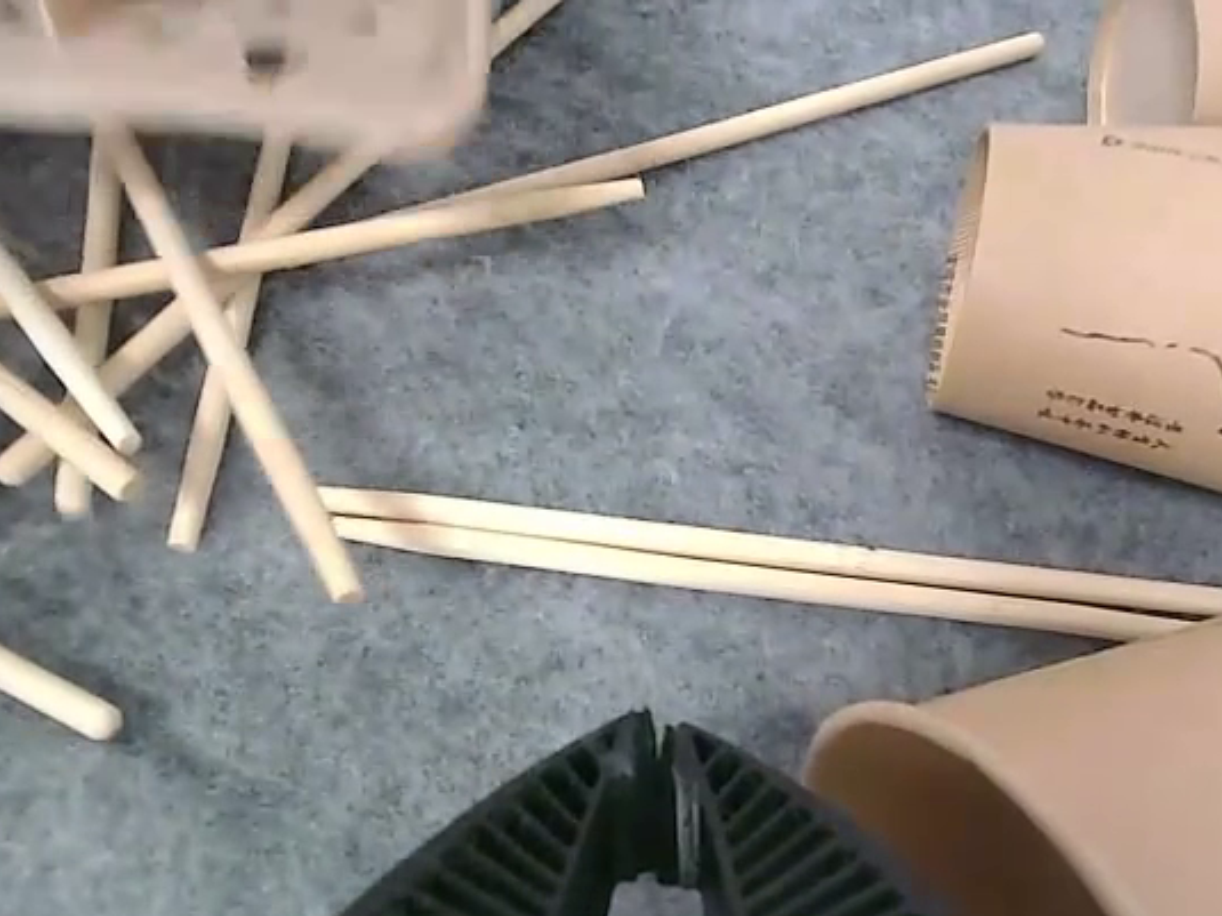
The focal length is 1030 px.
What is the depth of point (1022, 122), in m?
0.252
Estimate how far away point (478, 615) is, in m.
0.180
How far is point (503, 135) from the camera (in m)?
0.230
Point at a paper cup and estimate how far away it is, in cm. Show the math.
Location: (1200, 307)
Edges: (1184, 479), (1191, 130)
Span in the image = √((1191 − 1184)² + (479 − 130)²) = 349 px
Physical span ≈ 5.8 cm
Distance = focal length × physical span ÷ span in the image = 1030 × 5.8 ÷ 349 = 17.1 cm
